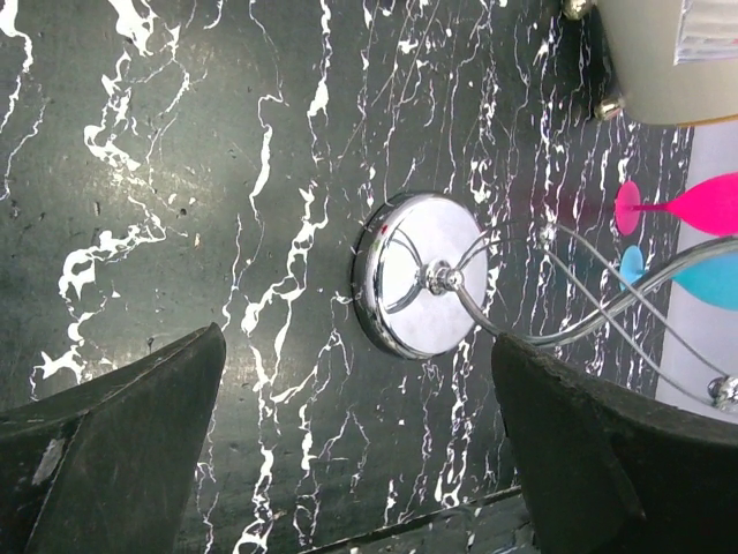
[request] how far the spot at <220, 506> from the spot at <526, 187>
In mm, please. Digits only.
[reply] 411
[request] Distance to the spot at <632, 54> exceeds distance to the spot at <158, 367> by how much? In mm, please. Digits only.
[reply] 357
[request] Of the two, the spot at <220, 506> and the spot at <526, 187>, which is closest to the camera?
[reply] spot at <220, 506>
